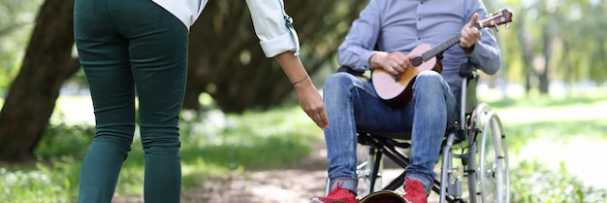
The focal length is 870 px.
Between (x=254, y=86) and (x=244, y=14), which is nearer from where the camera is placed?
(x=244, y=14)

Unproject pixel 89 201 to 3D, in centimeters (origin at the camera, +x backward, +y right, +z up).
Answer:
(-275, -68, -32)

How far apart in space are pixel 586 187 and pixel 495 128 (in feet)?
4.47

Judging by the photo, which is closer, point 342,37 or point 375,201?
point 375,201

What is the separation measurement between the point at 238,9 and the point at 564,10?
6156mm

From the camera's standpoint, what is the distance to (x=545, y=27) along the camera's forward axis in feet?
109

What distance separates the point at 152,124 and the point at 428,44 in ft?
6.28

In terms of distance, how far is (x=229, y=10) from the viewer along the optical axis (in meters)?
17.2

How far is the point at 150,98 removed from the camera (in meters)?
2.68

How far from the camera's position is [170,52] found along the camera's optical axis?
104 inches

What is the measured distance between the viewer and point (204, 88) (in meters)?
17.3

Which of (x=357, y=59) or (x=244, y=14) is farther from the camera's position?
(x=244, y=14)

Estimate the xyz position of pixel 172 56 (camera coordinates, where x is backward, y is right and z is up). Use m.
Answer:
(-2.66, -0.40, 0.14)

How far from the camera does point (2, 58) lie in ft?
73.3

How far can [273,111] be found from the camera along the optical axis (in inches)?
924

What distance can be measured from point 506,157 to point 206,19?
9.86m

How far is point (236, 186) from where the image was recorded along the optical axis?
22.2ft

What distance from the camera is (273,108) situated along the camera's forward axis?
83.8ft

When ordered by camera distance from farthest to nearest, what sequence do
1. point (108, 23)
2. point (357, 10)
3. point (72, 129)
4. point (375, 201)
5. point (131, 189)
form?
point (357, 10) → point (72, 129) → point (131, 189) → point (375, 201) → point (108, 23)

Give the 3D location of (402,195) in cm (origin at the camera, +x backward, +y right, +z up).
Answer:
(-344, 39, -37)

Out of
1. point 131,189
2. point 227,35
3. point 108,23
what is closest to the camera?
point 108,23

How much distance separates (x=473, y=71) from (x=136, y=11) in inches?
82.3

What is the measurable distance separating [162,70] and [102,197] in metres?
0.47
